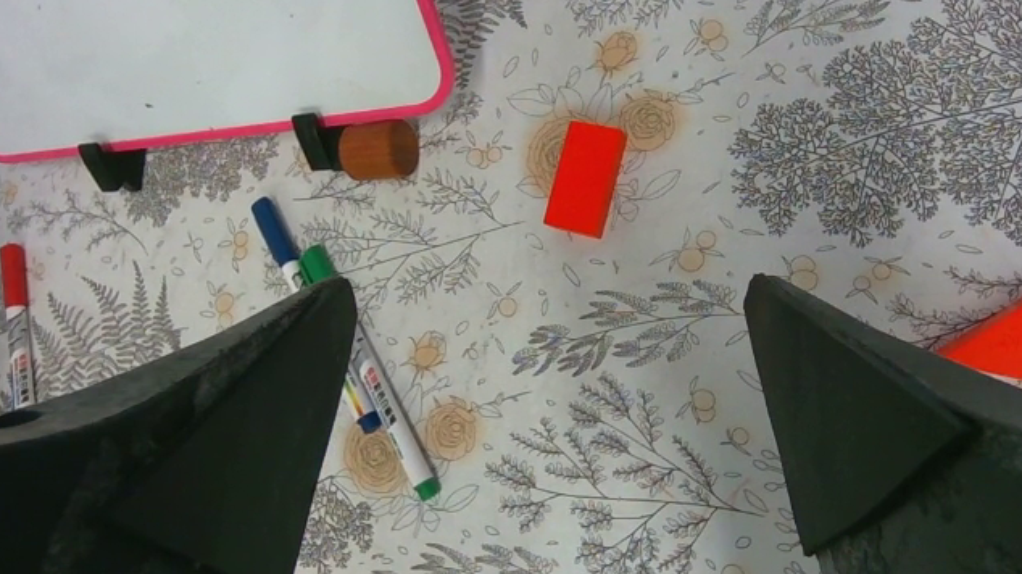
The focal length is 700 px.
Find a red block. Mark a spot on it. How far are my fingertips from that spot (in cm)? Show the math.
Where the fingertips would meet: pixel (549, 293), depth ≈ 14.9 cm
Red block: pixel (582, 178), depth ≈ 31.9 cm
Ahead = object depth − fingertip depth = 31.9 − 14.9 = 17.0 cm
Right of the fingertips ≈ 1.4 cm
Down from the fingertips ≈ -3.2 cm
Distance = √(ahead² + right² + down²) = √(17.0² + 1.4² + (-3.2)²) = 17.4 cm
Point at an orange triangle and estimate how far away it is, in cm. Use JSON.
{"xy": [1013, 339], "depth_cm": 24.3}
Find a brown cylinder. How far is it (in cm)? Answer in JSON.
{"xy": [378, 150], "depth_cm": 34.0}
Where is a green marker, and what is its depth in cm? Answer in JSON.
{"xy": [365, 370], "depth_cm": 34.2}
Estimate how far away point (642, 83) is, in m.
0.331
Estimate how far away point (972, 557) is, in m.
0.071
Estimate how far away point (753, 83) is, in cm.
31.3
